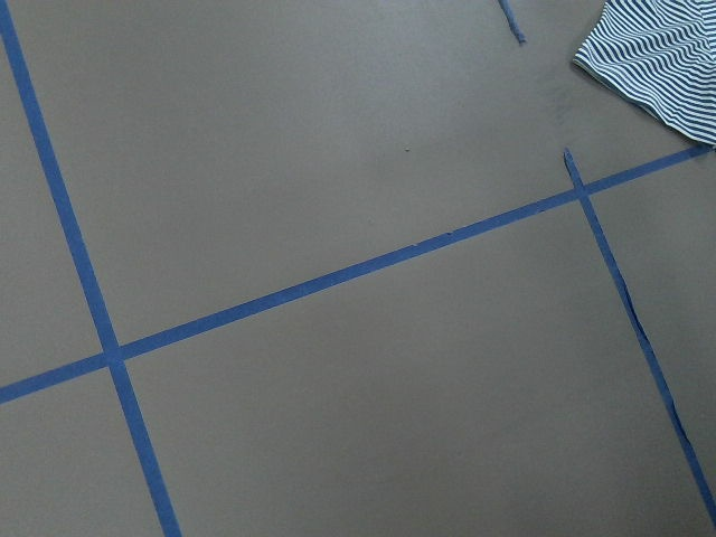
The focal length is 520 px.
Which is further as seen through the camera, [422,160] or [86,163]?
[422,160]

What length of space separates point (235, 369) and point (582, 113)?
0.378 m

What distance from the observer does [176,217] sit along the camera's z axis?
37.5 cm

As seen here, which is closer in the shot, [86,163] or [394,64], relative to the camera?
[86,163]

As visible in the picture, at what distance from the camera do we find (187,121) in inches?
15.31

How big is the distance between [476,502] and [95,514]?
0.265m

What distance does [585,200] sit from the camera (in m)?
0.461

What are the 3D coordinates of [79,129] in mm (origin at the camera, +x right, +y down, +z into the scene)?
(-198, -101, 370)

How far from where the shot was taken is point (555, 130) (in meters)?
0.466

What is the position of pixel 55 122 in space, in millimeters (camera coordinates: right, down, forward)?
(-214, -105, 367)

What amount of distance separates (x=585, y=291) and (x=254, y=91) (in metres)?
0.320

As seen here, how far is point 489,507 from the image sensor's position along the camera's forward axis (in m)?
0.395

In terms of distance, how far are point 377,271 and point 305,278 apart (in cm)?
5.6

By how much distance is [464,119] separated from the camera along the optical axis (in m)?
0.446

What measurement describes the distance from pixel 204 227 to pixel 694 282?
1.417 feet

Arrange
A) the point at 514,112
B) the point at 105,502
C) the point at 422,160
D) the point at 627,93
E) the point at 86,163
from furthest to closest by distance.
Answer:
the point at 627,93
the point at 514,112
the point at 422,160
the point at 86,163
the point at 105,502

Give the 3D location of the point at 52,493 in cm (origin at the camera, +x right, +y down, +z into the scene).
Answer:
(-19.5, 14.2, 32.9)

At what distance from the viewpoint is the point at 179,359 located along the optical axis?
0.360m

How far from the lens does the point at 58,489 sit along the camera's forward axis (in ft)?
1.085

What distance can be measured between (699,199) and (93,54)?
0.538 meters

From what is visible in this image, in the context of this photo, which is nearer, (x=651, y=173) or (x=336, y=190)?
(x=336, y=190)

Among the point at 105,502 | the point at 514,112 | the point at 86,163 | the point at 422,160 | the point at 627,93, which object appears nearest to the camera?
the point at 105,502

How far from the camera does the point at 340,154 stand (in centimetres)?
41.3
